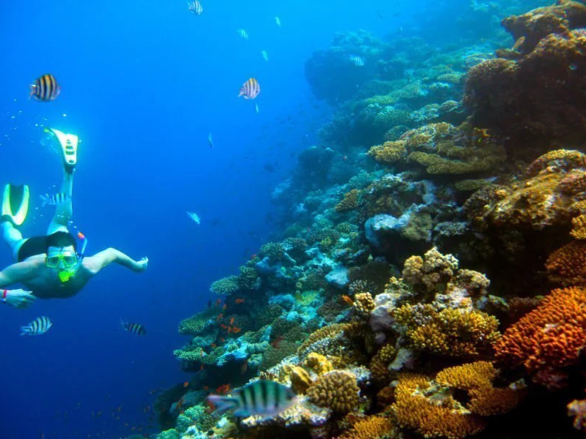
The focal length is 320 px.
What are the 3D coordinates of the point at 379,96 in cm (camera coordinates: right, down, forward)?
(424, -611, 1608)

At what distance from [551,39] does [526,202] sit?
4.27 metres

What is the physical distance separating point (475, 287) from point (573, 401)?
1.61 metres

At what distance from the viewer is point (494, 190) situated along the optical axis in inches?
201

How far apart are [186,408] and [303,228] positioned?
29.9ft

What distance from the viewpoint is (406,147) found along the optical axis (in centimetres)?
758

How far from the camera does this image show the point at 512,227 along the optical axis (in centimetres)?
407

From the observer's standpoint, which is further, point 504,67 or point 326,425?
point 504,67

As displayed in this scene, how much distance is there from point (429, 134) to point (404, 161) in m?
0.88

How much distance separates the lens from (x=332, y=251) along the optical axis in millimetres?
9918

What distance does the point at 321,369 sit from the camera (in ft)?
11.8

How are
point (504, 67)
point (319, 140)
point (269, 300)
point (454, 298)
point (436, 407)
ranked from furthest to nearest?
point (319, 140), point (269, 300), point (504, 67), point (454, 298), point (436, 407)

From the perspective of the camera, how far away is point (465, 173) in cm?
614

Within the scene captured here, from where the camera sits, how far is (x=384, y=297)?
12.7 ft

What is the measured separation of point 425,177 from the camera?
679 cm

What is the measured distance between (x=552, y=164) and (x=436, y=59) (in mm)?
18912

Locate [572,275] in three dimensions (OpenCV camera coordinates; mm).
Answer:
(2717, 546, 3253)

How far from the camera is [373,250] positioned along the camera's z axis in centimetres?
697

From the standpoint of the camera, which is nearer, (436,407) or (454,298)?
(436,407)

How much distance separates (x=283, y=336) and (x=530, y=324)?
6.08 m

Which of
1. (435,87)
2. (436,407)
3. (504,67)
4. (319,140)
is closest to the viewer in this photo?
(436,407)

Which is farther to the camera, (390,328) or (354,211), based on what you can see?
(354,211)

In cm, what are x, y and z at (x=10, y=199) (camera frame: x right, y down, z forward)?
(-613, -44, 669)
